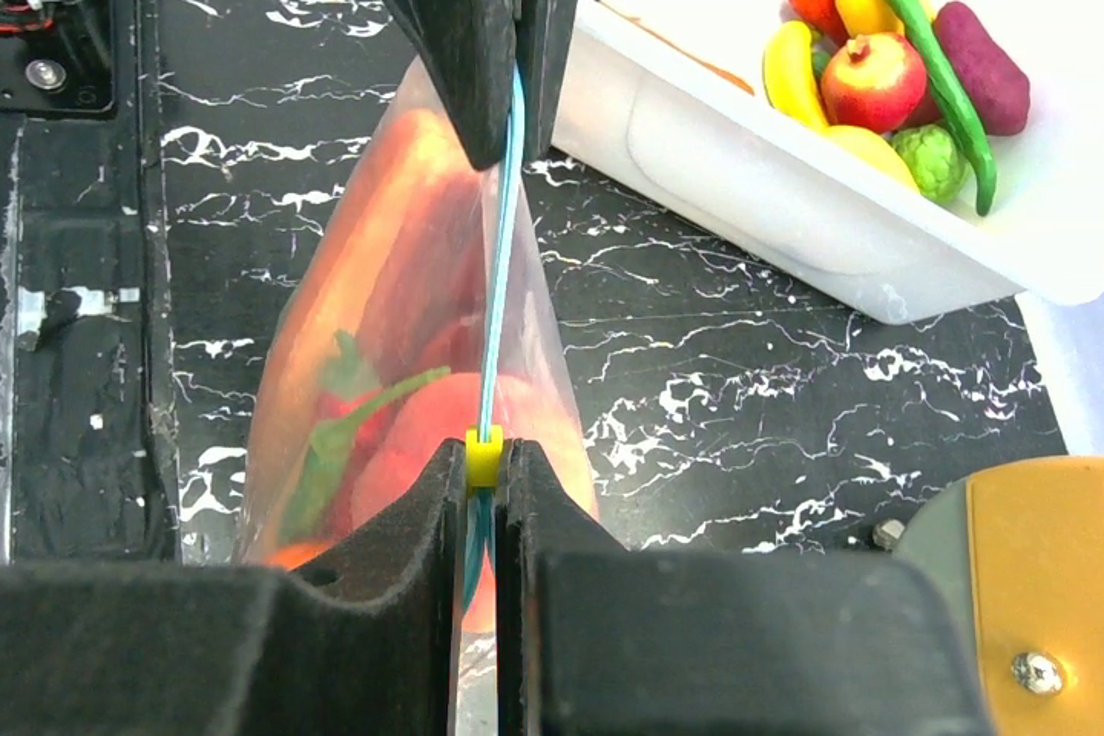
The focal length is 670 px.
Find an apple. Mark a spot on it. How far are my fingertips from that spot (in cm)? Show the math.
Where the fingertips would meet: at (488, 451), depth ~ 14.9 cm
Apple: at (874, 77), depth ~ 49.0 cm
Forward = object depth - fingertip depth = 49.0 - 14.9 = 34.1 cm
Right of the fingertips ~ 26.8 cm
Down from the fingertips ~ -23.8 cm
Total distance = sqrt(forward**2 + right**2 + down**2) = sqrt(34.1**2 + 26.8**2 + (-23.8)**2) = 49.5 cm
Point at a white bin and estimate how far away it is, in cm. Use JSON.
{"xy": [689, 138], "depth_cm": 40.6}
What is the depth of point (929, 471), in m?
0.525
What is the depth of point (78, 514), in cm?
34.9
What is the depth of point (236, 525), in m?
0.360
